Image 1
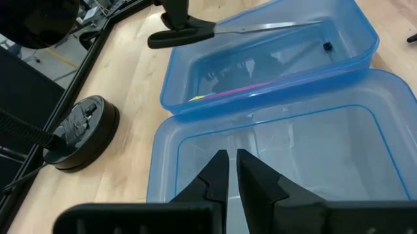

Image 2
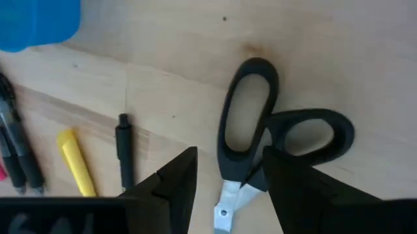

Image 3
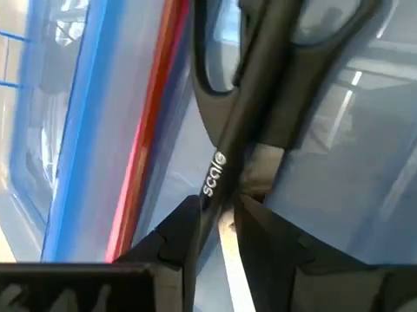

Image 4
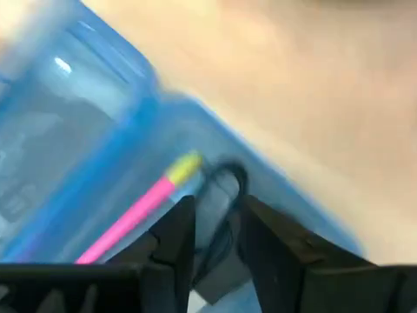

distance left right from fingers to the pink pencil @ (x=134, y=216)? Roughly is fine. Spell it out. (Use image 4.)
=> two inches to the left
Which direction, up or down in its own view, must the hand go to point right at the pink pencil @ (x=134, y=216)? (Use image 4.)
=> down
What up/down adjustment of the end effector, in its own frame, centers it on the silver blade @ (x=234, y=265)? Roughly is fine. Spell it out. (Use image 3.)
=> one inch down
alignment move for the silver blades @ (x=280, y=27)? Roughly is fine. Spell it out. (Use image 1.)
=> three inches to the right and three inches up
